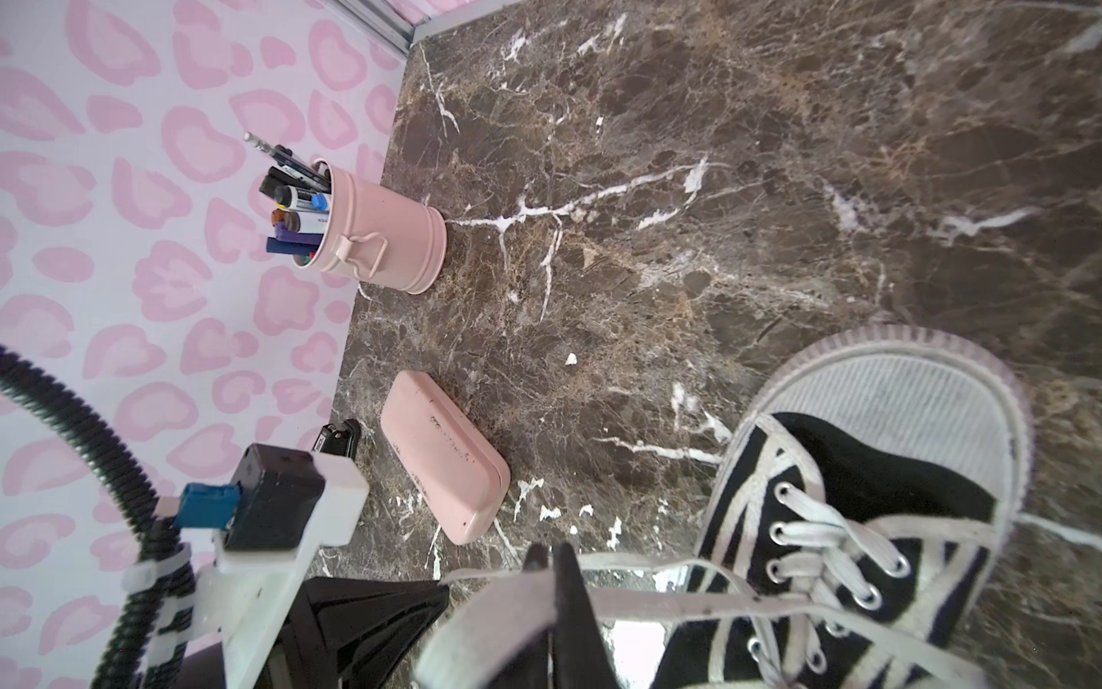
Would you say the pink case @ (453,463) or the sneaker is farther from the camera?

the pink case

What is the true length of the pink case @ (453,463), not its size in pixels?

16.4 centimeters

